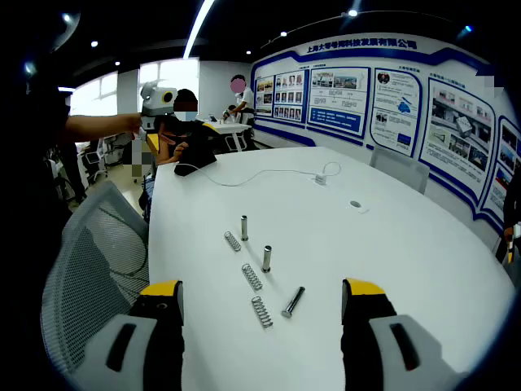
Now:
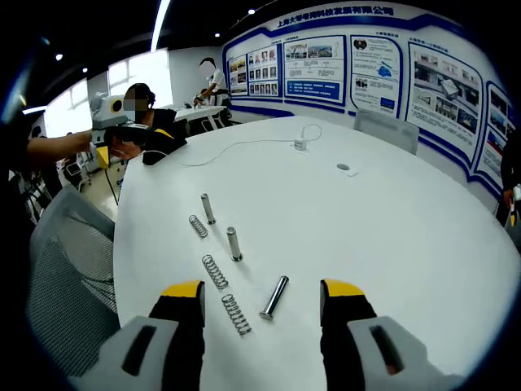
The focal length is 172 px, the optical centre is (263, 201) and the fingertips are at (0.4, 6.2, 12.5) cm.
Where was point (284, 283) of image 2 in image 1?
[301, 291]
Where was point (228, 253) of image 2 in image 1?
[258, 265]
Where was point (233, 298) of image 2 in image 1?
[260, 299]
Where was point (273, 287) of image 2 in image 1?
[292, 294]
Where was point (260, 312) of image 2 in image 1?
[282, 310]
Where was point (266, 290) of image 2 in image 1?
[287, 296]
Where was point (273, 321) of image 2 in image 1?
[292, 319]
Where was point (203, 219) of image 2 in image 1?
[237, 236]
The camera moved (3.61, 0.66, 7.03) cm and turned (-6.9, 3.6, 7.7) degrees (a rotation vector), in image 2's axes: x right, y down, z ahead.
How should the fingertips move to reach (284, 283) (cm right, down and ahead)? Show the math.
In image 1: (301, 291)
Lens distortion: too large to triangulate
Depth ≈ 19.4 cm
Right of the camera ≈ 2.6 cm
Down from the camera ≈ 10.1 cm
Offset = (right, down, depth) - fingertips = (2.6, 10.1, 19.4) - (0.4, 6.2, 12.5) = (2.2, 3.9, 6.9) cm
Between the fingers? no
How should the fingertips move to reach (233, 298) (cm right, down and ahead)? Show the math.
In image 1: (260, 299)
Lens distortion: too large to triangulate
Depth ≈ 18.4 cm
Right of the camera ≈ -3.7 cm
Down from the camera ≈ 11.9 cm
Offset = (right, down, depth) - fingertips = (-3.7, 11.9, 18.4) - (0.4, 6.2, 12.5) = (-4.1, 5.7, 5.9) cm
Between the fingers? no
